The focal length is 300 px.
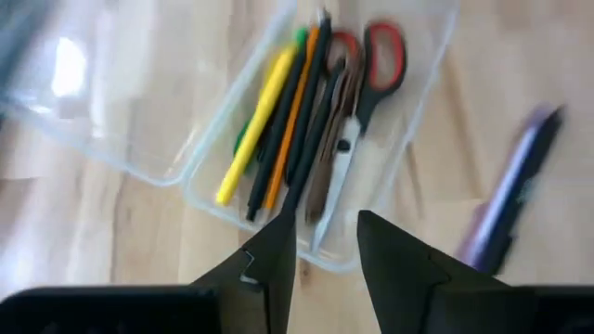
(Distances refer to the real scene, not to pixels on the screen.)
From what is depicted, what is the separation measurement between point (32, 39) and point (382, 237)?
389mm

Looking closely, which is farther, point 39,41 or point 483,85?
point 39,41

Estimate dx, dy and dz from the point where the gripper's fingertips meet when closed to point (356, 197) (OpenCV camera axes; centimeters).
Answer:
(3.1, 0.0, 10.5)

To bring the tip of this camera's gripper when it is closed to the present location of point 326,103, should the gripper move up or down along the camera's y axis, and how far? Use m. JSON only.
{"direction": "up", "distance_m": 0.069}

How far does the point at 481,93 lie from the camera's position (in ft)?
0.741

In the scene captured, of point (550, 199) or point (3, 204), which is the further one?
point (3, 204)

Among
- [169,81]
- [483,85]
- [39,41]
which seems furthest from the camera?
[39,41]

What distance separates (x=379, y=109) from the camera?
232 mm

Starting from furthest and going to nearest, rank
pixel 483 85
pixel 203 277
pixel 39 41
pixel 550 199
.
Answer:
pixel 39 41, pixel 483 85, pixel 550 199, pixel 203 277

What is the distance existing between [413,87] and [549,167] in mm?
108

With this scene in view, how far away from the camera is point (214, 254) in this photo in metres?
0.215

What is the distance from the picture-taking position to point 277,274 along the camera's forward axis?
0.068 metres

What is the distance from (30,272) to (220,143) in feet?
0.568

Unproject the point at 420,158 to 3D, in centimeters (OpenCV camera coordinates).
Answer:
(8.8, -0.9, 21.7)

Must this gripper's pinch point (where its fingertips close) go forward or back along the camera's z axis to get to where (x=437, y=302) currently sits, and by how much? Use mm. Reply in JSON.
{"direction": "back", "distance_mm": 54}

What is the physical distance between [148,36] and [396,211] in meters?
0.271

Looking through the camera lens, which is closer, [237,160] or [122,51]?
[237,160]

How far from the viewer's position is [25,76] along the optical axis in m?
0.283

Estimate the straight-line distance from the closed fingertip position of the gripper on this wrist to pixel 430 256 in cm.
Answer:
4.5

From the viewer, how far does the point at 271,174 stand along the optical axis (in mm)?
219

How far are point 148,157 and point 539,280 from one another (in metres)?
0.289

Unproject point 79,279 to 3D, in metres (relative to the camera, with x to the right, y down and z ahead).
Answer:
(-0.163, 0.081, 0.220)

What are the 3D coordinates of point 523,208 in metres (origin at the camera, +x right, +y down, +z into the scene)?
(0.149, 0.025, 0.198)

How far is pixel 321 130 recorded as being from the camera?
220 mm

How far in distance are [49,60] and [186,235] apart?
0.228m

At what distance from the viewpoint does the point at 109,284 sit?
0.710 ft

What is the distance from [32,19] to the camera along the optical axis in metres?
0.304
